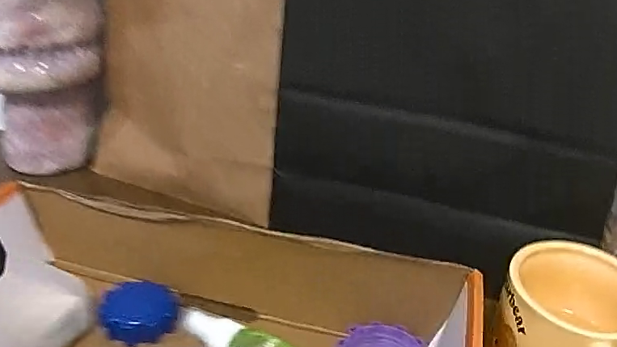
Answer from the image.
Were the blue lid exchanged with an item placed at the very middle of the picture, in which direction, right or left, would the blue lid be carried?
right

On a centred gripper, which side is a bumper pad against the blue lid least needed, right or left?
right

